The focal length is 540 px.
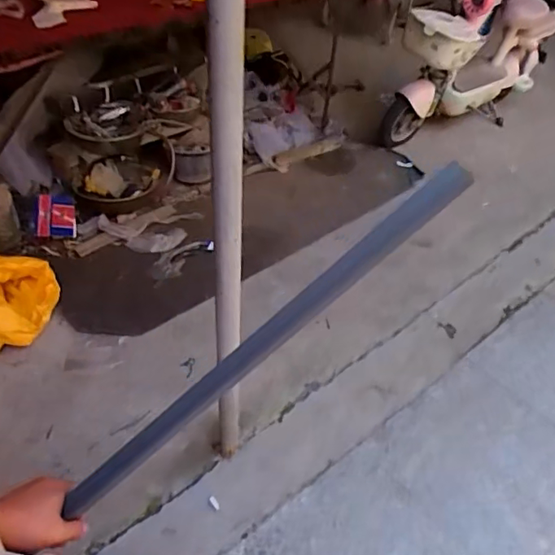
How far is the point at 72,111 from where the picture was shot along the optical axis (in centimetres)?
249.6

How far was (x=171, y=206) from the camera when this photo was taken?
253.8cm

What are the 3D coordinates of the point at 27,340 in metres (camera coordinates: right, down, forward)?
(-0.890, 0.224, 1.938)

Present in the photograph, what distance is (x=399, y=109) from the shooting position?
2776mm

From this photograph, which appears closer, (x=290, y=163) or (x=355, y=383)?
(x=355, y=383)

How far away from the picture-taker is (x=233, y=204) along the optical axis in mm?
1046

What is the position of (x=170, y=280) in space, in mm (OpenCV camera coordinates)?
(-449, 12, 2285)

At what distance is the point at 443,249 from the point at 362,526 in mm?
1185

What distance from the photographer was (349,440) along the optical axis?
1.805 metres

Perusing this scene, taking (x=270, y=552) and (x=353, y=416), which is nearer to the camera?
(x=270, y=552)

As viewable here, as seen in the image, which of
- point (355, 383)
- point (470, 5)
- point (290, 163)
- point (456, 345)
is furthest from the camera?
point (290, 163)

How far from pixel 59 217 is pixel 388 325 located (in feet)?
4.874

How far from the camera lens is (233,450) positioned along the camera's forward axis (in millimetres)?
1674

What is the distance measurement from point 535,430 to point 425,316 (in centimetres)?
54.9

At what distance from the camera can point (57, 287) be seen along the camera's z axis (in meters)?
2.217

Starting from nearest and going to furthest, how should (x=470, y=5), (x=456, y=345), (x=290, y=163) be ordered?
(x=456, y=345) → (x=470, y=5) → (x=290, y=163)

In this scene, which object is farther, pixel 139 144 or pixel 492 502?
pixel 139 144

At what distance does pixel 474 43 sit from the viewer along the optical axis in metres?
2.419

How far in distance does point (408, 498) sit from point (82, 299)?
1475 mm

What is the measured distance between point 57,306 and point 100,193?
557 millimetres

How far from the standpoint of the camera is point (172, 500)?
159.1 cm

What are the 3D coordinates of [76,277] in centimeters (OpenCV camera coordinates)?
(-85.0, -0.2, 229.9)

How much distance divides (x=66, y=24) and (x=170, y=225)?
0.907 meters
